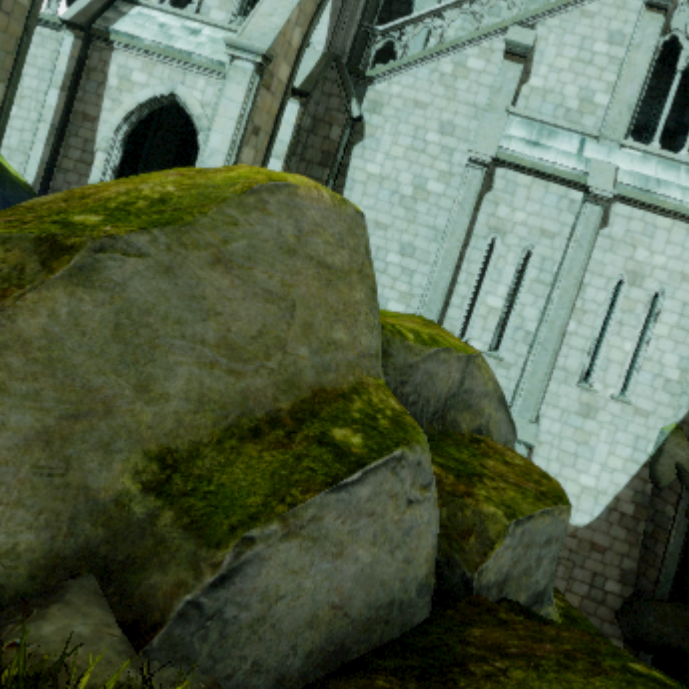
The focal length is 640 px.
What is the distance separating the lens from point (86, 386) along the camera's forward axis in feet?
15.6

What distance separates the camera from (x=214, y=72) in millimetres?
17048

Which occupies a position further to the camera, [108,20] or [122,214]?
[108,20]

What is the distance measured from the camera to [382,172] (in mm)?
17977

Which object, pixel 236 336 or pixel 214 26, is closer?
pixel 236 336

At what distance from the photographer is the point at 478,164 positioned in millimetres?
15788

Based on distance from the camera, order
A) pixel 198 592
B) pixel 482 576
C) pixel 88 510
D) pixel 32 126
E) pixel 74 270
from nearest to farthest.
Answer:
1. pixel 198 592
2. pixel 88 510
3. pixel 74 270
4. pixel 482 576
5. pixel 32 126

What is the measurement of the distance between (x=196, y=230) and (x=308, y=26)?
1088 cm

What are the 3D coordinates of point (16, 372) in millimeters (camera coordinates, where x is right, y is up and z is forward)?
(-2204, -160, 4508)

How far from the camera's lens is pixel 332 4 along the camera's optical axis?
54.4 feet

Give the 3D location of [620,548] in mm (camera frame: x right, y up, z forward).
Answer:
(7082, -5113, 16869)

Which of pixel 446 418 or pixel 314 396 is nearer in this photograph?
pixel 314 396

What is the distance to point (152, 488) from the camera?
474 cm

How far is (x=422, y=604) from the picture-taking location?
591cm

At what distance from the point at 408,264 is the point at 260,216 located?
12.6m

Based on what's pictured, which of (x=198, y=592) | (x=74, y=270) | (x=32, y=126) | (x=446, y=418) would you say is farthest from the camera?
(x=32, y=126)

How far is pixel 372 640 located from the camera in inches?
214

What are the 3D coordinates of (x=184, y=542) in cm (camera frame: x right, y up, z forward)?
(-102, -124, 439)

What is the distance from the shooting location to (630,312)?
53.2ft

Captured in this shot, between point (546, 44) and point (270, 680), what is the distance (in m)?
17.0

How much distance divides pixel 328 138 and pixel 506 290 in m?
6.49

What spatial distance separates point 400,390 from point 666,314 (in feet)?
36.8

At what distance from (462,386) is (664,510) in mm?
10400
